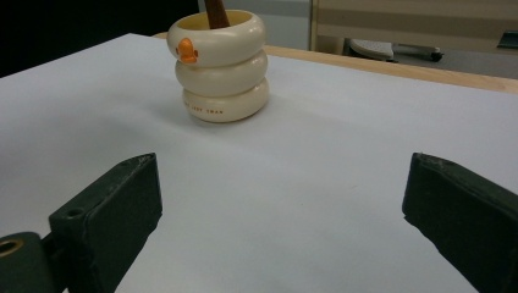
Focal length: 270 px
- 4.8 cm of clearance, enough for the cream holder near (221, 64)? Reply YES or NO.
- NO
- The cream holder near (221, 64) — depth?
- It's 25.3 cm away.
